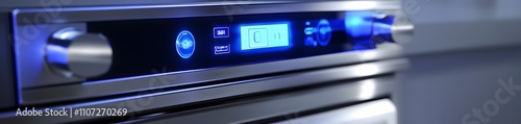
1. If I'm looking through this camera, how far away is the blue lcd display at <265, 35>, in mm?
It's roughly 812 millimetres from the lens.
